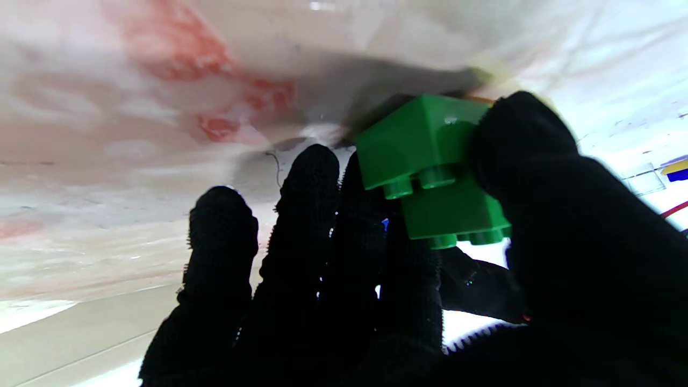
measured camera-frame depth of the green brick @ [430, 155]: 7.8cm
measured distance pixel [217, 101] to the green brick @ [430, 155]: 5.5cm
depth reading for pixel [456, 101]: 8.2cm
